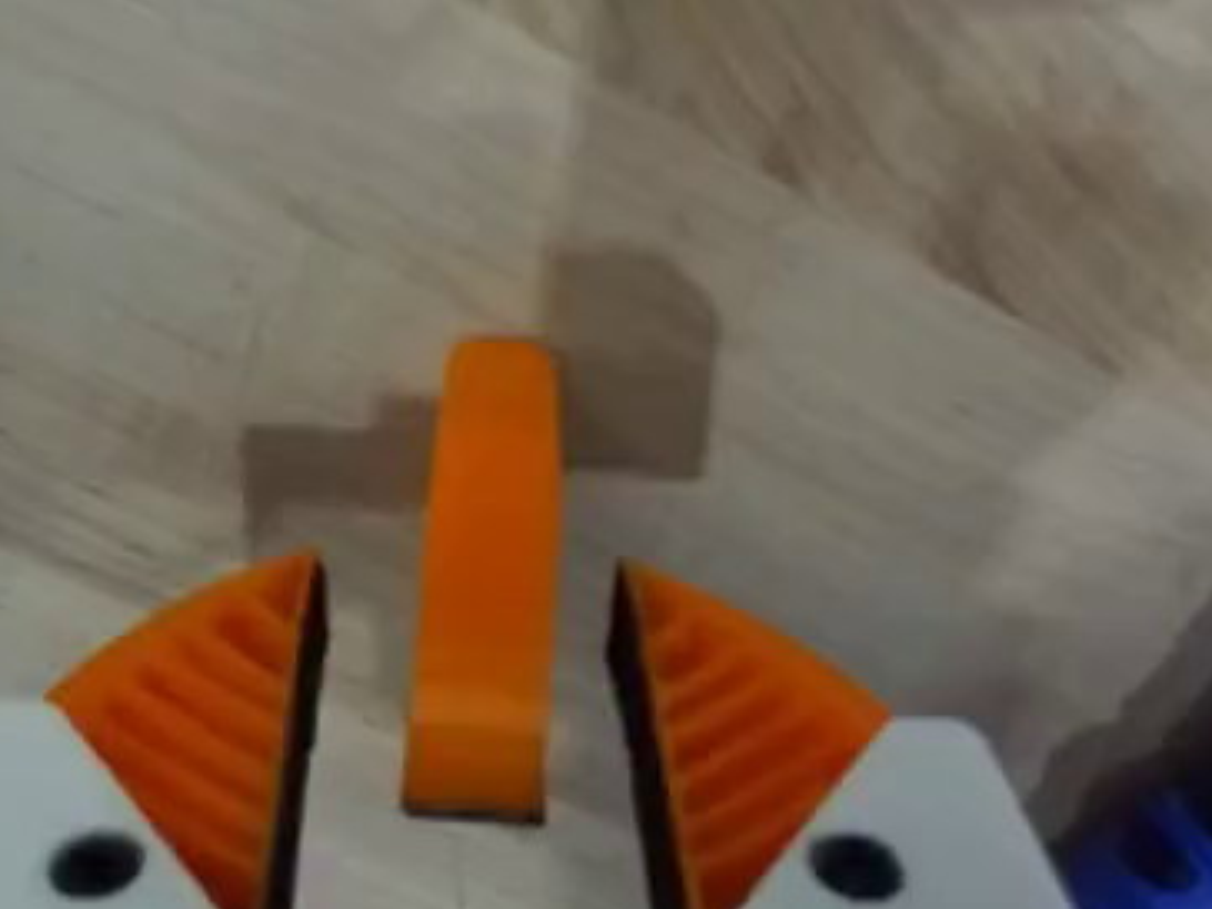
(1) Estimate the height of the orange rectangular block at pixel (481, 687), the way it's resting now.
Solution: 9.2 cm
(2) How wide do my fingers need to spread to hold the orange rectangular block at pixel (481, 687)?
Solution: 1.9 cm
